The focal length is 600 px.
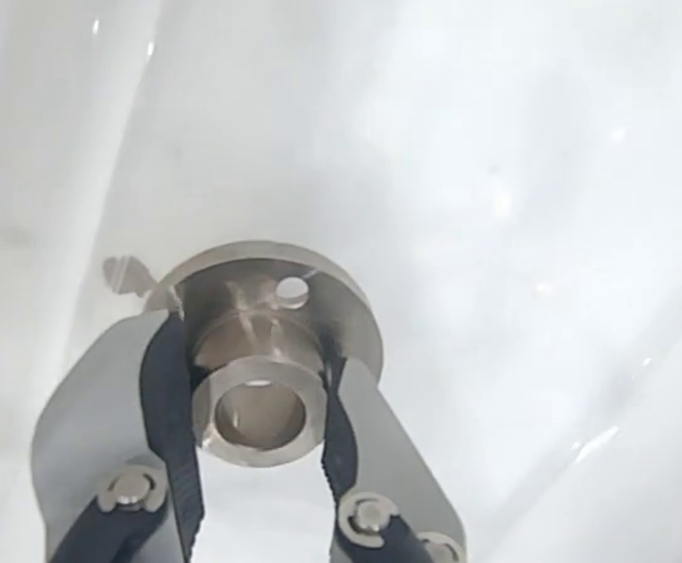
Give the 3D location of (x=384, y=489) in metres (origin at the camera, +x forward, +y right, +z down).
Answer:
(0.099, 0.008, 0.034)

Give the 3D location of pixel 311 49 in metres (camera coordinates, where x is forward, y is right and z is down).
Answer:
(0.138, -0.007, -0.050)

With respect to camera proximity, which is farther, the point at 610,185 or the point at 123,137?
the point at 610,185

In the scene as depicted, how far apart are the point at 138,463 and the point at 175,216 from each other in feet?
0.227

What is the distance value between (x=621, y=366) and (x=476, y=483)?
5.8 centimetres

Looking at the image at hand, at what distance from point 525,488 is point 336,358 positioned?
0.378ft

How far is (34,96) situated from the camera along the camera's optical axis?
4.97 inches

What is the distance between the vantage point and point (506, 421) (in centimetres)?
20.0

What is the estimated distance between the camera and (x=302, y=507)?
0.196 m

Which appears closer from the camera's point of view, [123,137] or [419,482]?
[419,482]

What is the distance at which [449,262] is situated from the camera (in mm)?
170

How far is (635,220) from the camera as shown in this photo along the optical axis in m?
0.178

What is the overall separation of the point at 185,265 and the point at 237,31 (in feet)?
0.168

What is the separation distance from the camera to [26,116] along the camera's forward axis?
127 mm

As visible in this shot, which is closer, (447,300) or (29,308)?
(29,308)

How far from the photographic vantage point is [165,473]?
0.099 meters

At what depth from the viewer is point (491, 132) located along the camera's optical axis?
0.514 feet

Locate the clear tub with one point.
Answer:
[558, 81]
